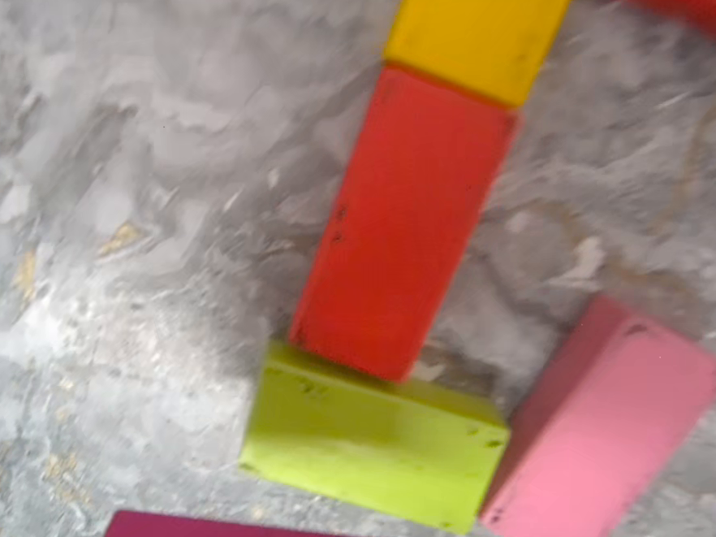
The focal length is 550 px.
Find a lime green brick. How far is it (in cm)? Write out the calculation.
Position in the image: (398, 449)
Edge pixels: (254, 406), (493, 472)
Span in the image = √((493 − 254)² + (472 − 406)²) = 248 px
True span ≈ 6.1 cm
Depth = focal length × true span / span in the image = 550 × 6.1 / 248 = 13.5 cm
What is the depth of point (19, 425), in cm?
15.7
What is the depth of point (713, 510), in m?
0.149
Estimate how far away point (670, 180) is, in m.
0.126
